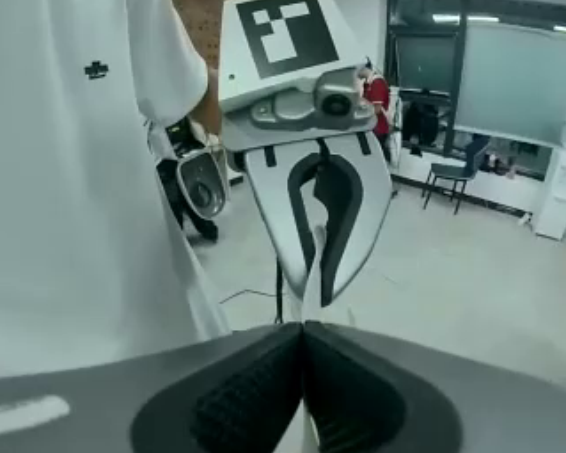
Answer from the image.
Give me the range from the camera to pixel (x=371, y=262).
199.0 cm.
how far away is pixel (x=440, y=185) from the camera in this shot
286.2 cm.
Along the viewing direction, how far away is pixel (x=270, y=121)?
16.4 cm.
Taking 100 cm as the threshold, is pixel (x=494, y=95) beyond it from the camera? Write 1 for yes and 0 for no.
1
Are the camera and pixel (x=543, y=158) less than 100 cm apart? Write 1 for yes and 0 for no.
0
